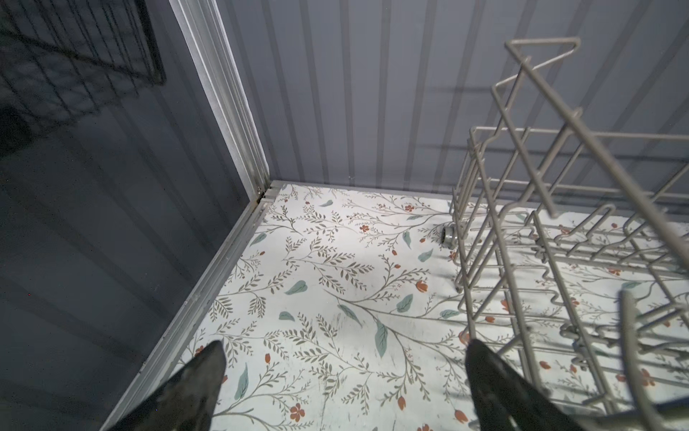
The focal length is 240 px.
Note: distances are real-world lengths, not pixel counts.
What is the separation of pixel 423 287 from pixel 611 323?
0.704 ft

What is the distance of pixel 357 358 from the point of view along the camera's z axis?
0.911ft

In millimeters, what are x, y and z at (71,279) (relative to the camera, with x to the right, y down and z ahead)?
(-280, 61, 247)

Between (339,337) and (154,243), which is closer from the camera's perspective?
(339,337)

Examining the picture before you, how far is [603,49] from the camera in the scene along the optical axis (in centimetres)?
29.8

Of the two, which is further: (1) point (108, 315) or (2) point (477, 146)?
(1) point (108, 315)

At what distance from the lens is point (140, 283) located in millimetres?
318

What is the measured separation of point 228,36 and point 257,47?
4.7 cm

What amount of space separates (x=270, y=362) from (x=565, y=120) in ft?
1.076

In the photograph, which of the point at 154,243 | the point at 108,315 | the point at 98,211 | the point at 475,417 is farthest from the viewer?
the point at 154,243

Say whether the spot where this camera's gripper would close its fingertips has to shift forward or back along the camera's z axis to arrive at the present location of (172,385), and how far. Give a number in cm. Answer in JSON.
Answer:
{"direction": "back", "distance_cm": 2.4}

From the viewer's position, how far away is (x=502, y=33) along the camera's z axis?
0.308m

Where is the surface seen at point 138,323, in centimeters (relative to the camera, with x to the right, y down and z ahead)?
(-27.5, 13.4, 32.1)

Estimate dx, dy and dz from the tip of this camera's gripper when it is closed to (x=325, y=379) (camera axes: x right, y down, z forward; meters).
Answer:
(-0.021, 0.118, 0.171)

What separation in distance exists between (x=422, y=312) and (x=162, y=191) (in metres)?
0.383

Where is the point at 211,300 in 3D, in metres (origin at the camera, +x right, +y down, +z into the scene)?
(-0.189, 0.112, 0.341)

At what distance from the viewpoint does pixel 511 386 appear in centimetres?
7.0

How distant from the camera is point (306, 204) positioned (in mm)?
459

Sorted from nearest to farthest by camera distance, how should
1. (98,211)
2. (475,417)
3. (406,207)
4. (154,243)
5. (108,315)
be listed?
(475,417), (98,211), (108,315), (154,243), (406,207)

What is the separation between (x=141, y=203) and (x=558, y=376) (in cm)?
51.8

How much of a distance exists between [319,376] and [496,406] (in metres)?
0.232

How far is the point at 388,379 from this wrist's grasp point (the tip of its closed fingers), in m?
0.210

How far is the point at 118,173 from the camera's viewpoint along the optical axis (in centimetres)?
27.9

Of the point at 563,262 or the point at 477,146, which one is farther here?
the point at 563,262

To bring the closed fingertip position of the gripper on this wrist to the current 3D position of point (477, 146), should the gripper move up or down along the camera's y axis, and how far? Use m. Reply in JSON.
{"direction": "up", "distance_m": 0.118}

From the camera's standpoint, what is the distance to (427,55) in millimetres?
341

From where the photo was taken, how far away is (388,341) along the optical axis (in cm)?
28.8
